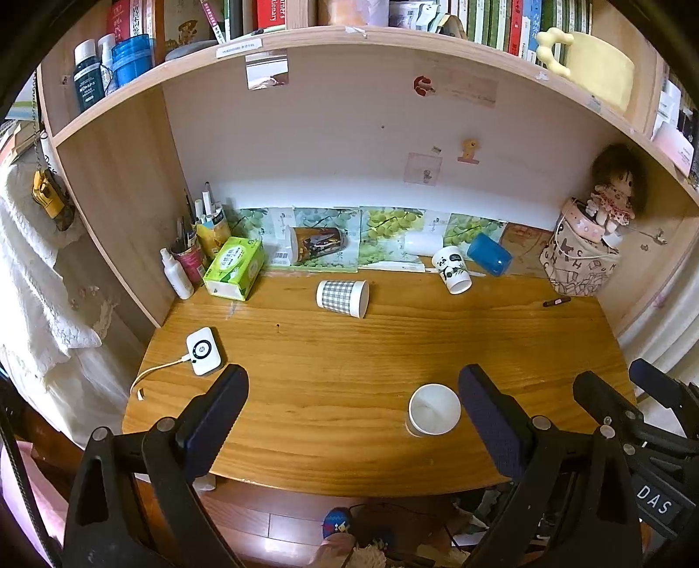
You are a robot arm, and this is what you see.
1. How much distance separates the camera from the wooden desk seen at (349, 349)? Reply in plain English. Not visible? Then just say not visible.
46.7 cm, roughly.
2. The surface at (206, 380): more than 20 cm from the lens or not?
Yes.
